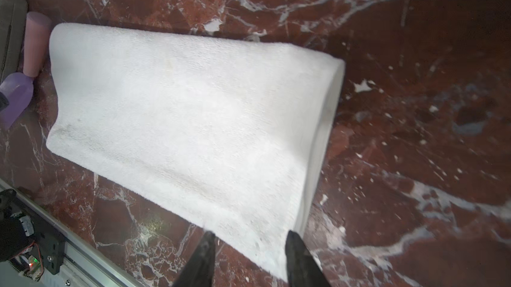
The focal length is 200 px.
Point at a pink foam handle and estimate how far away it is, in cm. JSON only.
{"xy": [38, 25], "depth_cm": 28.3}
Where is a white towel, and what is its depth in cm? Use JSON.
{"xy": [196, 119], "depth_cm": 21.6}
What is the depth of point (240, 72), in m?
0.186
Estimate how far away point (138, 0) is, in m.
0.252
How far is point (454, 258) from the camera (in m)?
0.157
